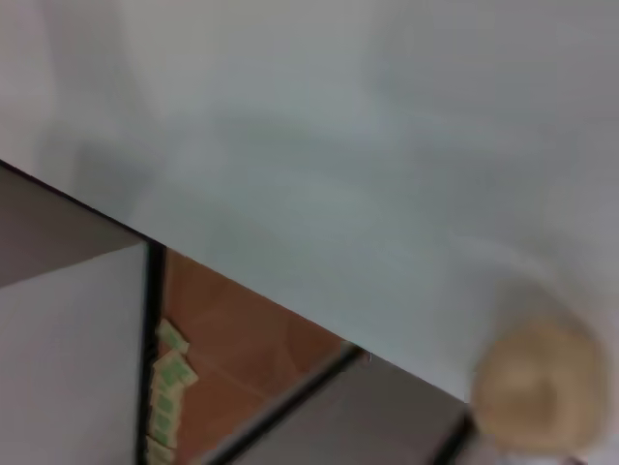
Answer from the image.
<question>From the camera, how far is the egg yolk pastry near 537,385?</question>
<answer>9.2 inches.</answer>
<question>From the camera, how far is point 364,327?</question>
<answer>13.0 inches.</answer>
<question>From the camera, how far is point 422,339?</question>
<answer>12.2 inches.</answer>
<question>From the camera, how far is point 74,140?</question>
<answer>17.0 inches.</answer>
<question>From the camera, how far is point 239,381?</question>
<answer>63.7 inches.</answer>
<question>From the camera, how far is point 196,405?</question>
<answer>68.8 inches.</answer>
